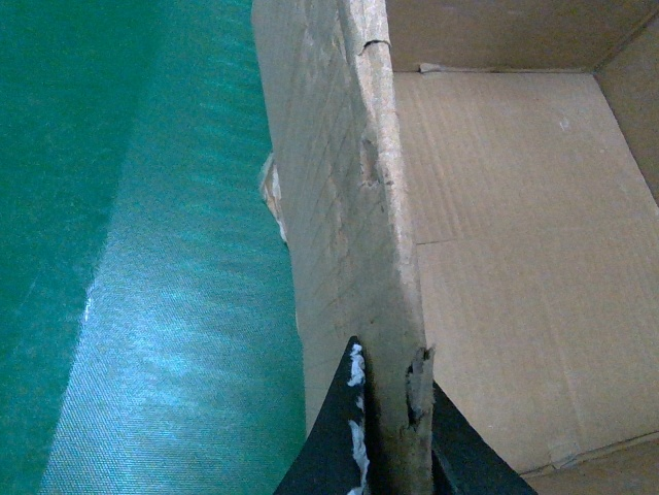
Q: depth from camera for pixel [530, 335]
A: It's 10.8 in away.
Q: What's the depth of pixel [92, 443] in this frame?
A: Somewhere near 8.6 in.
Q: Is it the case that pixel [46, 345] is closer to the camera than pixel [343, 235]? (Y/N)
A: N.
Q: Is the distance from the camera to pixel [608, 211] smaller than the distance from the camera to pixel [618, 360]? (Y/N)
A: N.
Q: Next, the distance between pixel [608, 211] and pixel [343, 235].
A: It comes to 12.0 in.
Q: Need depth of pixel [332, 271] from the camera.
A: The depth is 5.6 in.
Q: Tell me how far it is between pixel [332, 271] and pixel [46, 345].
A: They're about 7.3 in apart.
